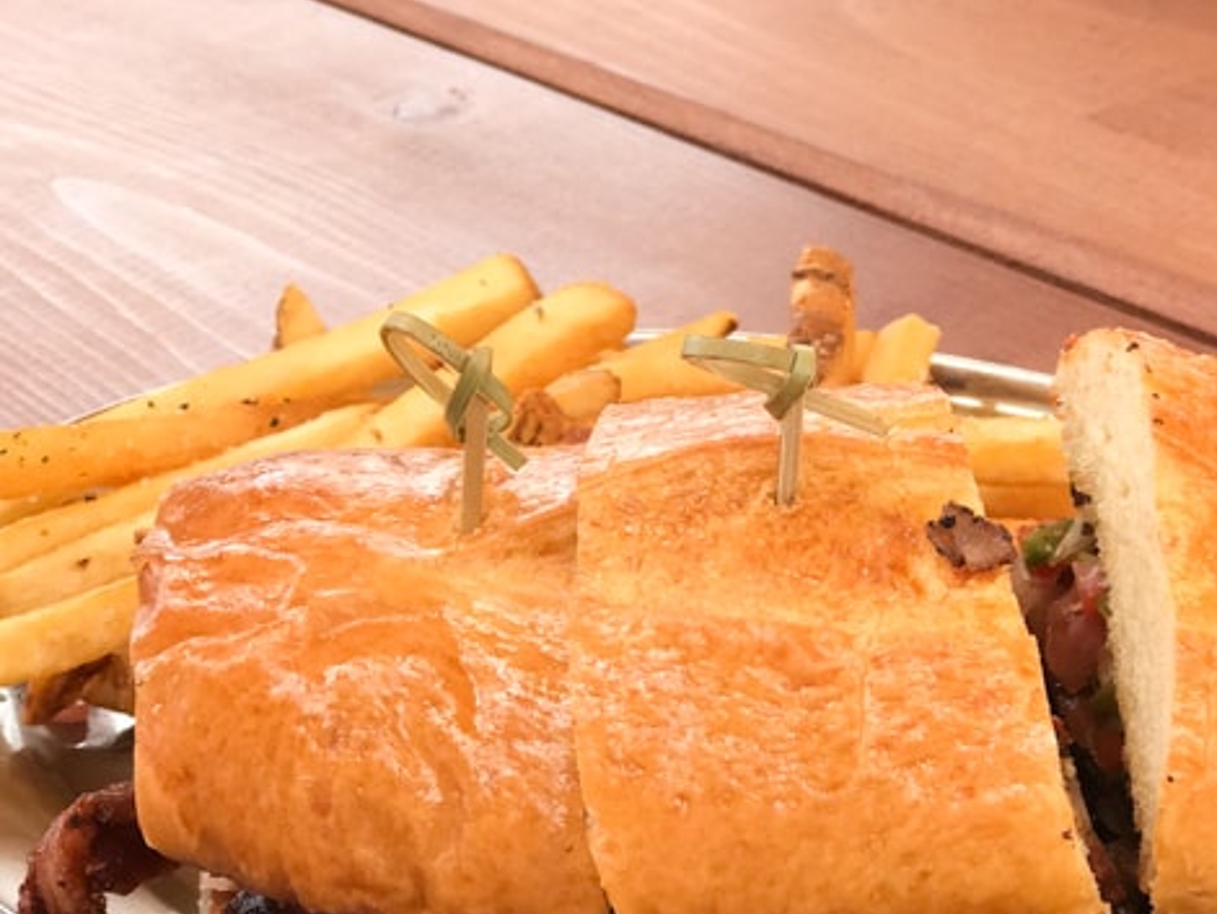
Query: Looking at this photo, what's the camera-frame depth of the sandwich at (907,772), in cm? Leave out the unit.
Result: 54.9
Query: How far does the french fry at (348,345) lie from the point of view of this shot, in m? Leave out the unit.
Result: 0.729
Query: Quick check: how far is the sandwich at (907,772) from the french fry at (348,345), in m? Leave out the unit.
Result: 0.212
